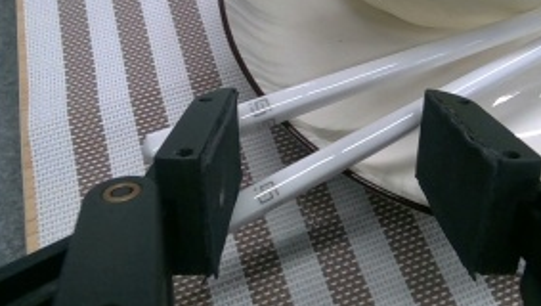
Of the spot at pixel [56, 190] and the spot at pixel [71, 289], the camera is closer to the spot at pixel [71, 289].
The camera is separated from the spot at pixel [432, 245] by 12.7 cm.
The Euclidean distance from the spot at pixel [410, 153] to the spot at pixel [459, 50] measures 3.6 cm.
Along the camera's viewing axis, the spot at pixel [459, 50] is 11.5 cm out.
